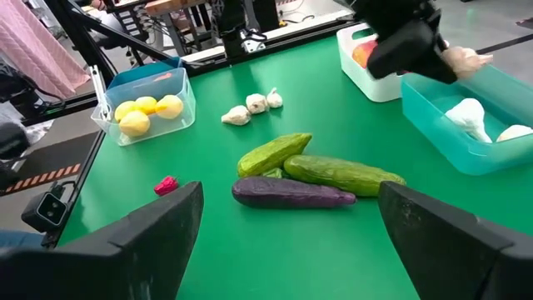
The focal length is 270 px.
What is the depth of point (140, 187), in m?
0.495
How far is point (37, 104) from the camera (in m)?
0.808
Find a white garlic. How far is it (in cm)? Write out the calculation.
Pixel: (237, 117)
Edges: (223, 115), (250, 115)
Span in pixels = 250 − 223 = 27 px
True span ≈ 6.0 cm
Distance = focal length × true span ÷ span in pixels = 270 × 6.0 ÷ 27 = 60.0 cm
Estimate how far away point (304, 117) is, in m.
0.547
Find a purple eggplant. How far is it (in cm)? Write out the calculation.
Pixel: (260, 192)
Edges: (232, 192), (346, 192)
Span in pixels = 346 − 232 = 114 px
True span ≈ 15.6 cm
Distance = focal length × true span ÷ span in pixels = 270 × 15.6 ÷ 114 = 36.9 cm
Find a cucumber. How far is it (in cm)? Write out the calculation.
Pixel: (358, 178)
Edges: (340, 188), (347, 161)
Span in pixels = √((347 − 340)² + (188 − 161)²) = 28 px
True span ≈ 4.1 cm
Distance = focal length × true span ÷ span in pixels = 270 × 4.1 ÷ 28 = 39.5 cm
